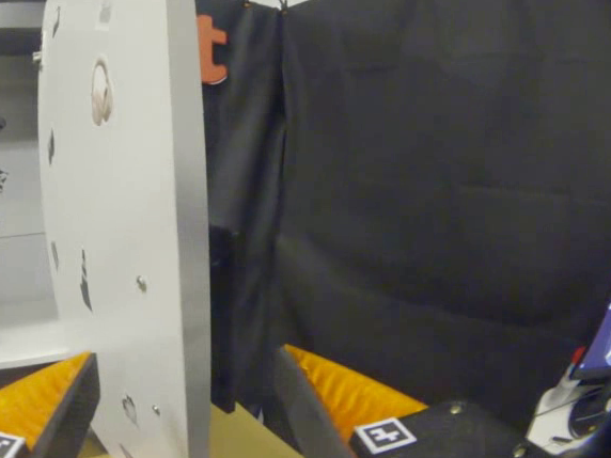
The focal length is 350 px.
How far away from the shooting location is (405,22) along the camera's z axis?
82.4 centimetres

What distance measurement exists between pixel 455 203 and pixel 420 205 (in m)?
0.105

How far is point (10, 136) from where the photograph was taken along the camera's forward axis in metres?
0.497

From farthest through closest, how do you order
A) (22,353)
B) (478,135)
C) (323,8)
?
(323,8) → (478,135) → (22,353)

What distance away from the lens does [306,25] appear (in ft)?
3.472

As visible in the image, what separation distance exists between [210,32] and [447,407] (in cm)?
125.4

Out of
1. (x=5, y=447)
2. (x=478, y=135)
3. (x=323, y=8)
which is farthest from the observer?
(x=323, y=8)

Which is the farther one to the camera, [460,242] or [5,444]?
[460,242]

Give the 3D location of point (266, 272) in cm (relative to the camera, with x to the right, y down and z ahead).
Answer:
(-14.0, 18.5, 128.9)

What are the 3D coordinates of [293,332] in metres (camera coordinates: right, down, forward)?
(-0.026, 0.435, 1.256)

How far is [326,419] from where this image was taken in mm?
97

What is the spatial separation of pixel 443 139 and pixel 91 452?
1139 mm

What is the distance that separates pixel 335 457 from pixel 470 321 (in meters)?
0.893

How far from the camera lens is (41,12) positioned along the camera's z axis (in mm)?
330

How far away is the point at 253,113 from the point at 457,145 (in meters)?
0.682

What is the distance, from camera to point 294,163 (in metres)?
1.191

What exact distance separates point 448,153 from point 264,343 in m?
1.040

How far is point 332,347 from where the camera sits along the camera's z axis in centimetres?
114.6

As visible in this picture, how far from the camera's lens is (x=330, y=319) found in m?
1.147

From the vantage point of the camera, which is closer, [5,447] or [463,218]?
[5,447]

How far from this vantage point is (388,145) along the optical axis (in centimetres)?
95.2

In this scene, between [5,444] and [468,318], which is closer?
[5,444]

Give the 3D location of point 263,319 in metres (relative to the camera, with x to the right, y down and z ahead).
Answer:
(-0.148, 0.405, 1.326)
